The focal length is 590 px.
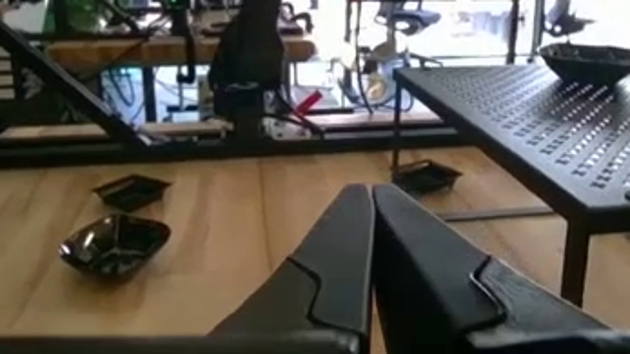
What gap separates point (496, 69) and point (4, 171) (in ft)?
1.93

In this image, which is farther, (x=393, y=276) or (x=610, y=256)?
(x=610, y=256)

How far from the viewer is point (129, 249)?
1.636ft

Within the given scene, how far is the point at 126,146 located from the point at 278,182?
211mm

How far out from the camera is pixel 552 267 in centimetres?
49.4

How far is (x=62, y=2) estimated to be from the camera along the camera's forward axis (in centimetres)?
188.0

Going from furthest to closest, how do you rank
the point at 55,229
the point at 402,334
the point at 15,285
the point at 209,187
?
the point at 209,187 > the point at 55,229 > the point at 15,285 > the point at 402,334

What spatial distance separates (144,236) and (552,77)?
37.1 centimetres

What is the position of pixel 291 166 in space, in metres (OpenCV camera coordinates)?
(-0.029, -0.015, 0.735)

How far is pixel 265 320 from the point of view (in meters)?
0.06

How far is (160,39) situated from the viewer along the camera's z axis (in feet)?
5.71

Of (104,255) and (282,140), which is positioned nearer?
(104,255)

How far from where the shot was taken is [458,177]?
68.9 cm

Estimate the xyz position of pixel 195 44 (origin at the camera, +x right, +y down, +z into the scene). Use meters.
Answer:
(-0.345, -0.382, 1.681)

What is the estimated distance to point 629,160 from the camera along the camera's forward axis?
11.47 inches

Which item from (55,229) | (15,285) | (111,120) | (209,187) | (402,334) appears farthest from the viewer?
(111,120)

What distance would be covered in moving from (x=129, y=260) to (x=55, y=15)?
5.401 feet

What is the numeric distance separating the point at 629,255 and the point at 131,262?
16.41 inches

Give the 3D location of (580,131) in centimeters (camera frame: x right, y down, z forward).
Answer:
(15.4, -2.6, 34.0)

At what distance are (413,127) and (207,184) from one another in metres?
0.31

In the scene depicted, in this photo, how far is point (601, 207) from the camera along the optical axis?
0.24 m

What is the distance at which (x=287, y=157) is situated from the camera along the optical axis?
773 millimetres

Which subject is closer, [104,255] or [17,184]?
[104,255]
